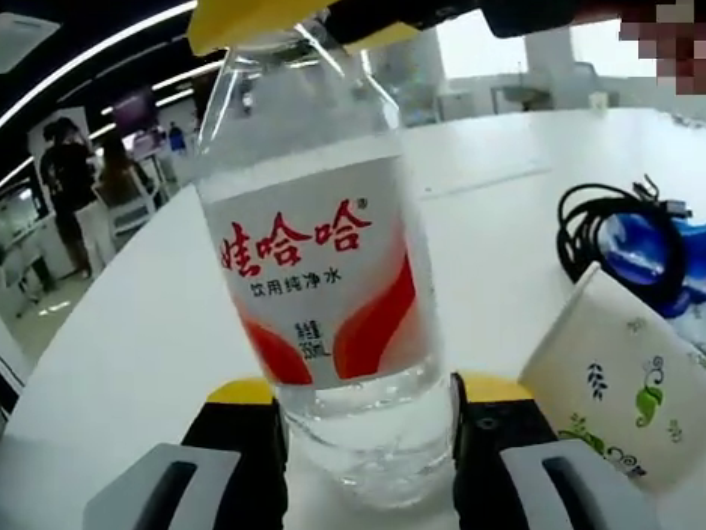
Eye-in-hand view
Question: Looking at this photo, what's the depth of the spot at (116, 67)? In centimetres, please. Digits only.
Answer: 299.8

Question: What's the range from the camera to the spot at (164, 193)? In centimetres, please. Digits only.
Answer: 270.3

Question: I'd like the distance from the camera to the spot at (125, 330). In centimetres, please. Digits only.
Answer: 24.8

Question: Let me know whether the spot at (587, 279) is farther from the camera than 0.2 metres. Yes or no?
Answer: no

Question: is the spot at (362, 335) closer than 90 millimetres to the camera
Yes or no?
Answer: yes

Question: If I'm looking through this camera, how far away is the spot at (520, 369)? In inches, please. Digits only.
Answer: 5.8

